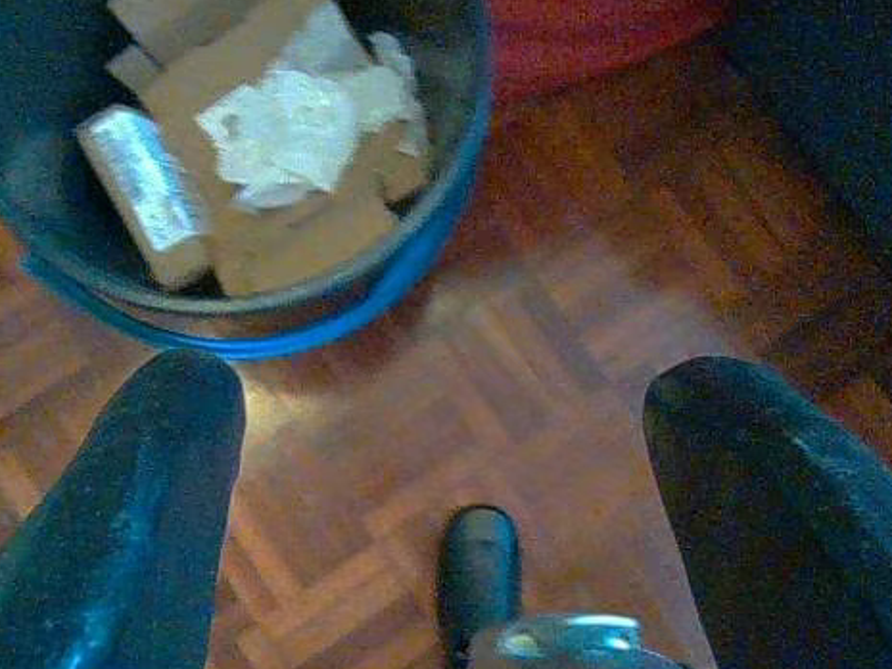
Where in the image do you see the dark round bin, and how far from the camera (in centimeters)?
18,221, 41.3 centimetres
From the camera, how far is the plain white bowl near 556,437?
not found
